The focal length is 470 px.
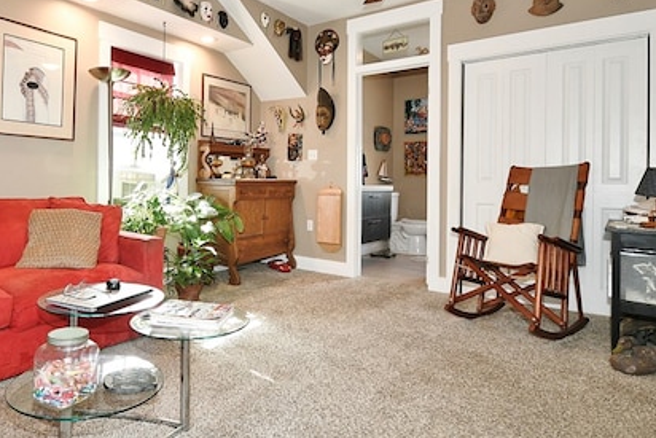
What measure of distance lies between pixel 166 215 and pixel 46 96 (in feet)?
4.04

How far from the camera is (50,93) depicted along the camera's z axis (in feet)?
10.2

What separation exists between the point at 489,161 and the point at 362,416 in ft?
9.11

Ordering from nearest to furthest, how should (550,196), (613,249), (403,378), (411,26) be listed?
(403,378) < (613,249) < (550,196) < (411,26)

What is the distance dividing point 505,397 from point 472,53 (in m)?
2.87

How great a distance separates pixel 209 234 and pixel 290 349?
1456 millimetres

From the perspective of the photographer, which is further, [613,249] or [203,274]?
[203,274]

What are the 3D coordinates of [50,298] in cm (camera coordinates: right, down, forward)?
(-111, 32, 175)

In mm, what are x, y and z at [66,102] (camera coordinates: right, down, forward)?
(-1975, -873, 3215)

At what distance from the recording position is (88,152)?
3452 millimetres

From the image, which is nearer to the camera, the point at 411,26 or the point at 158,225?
the point at 158,225

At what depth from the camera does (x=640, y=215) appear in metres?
3.13

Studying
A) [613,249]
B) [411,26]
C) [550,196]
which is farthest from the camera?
[411,26]

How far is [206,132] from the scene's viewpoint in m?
4.47

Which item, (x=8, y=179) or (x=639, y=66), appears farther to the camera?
(x=639, y=66)

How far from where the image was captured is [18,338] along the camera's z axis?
6.75 ft

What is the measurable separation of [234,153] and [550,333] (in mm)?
3154

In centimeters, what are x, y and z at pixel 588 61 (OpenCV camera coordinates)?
(194, -121, 373)

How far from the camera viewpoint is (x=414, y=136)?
6917 mm

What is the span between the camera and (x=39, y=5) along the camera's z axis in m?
2.99

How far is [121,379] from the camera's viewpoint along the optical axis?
4.90ft

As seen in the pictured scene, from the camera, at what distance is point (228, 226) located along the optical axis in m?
3.85

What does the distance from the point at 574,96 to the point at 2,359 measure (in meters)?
4.13
